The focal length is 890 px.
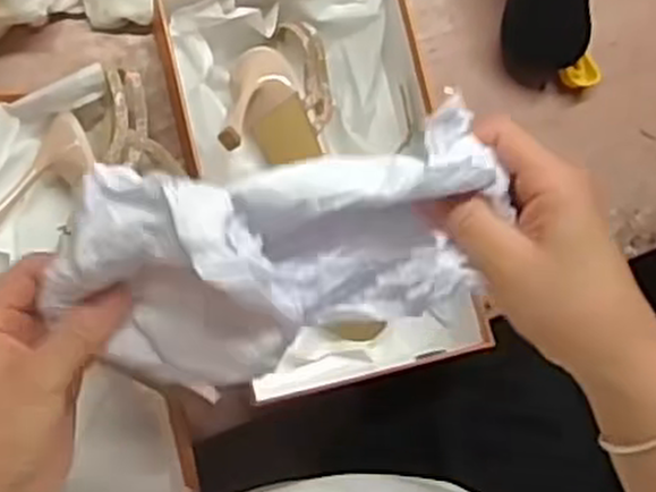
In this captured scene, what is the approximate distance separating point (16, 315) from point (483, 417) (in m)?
0.339

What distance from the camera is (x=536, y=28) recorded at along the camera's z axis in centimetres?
69.2

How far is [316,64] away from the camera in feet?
2.184

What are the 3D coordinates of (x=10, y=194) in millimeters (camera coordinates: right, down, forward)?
(-211, -34, 587)

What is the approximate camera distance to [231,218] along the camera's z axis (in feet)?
1.262

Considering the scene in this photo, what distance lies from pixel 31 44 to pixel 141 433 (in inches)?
11.54

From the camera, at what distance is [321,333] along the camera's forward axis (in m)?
0.660

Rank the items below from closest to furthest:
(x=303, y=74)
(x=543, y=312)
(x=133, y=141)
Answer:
(x=543, y=312) < (x=133, y=141) < (x=303, y=74)

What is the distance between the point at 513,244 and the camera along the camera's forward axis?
39.4 centimetres

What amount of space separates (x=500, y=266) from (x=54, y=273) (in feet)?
0.656

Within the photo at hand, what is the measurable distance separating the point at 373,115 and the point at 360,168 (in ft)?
0.918

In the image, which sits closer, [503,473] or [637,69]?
[503,473]

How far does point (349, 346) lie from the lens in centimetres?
66.0

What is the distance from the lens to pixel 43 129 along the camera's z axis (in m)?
0.606

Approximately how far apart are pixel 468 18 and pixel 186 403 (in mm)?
369

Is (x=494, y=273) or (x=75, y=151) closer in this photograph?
(x=494, y=273)

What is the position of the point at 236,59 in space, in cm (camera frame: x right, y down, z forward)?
(-6.8, -13.8, 66.0)

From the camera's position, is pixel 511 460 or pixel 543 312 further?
pixel 511 460

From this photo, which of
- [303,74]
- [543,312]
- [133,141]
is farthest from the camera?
[303,74]

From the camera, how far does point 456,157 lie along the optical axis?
386mm

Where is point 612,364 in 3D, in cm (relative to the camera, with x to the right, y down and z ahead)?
(12.3, 5.1, 39.2)

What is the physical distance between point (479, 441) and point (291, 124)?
0.256m

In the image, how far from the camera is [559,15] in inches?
26.74
